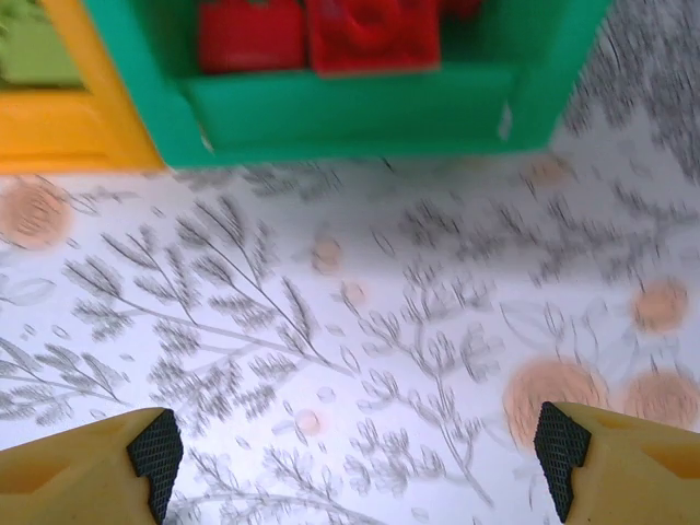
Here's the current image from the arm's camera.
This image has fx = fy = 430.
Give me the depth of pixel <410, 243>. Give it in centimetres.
16.4 centimetres
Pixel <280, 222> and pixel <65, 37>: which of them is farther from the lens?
pixel <280, 222>
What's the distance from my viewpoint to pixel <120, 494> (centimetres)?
7.2 centimetres
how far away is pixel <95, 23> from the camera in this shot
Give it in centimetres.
9.7 centimetres
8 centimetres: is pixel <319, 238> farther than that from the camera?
yes
